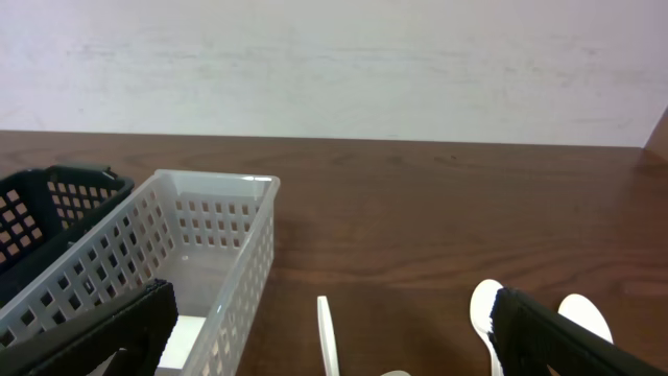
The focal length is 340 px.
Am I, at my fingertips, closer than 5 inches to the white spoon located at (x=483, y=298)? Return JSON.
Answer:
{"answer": false}
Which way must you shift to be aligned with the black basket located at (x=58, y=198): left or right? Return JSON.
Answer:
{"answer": "left"}
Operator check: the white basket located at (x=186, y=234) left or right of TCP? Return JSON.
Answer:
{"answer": "left"}
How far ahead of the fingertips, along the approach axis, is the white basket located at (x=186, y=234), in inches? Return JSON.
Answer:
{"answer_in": 8.9}
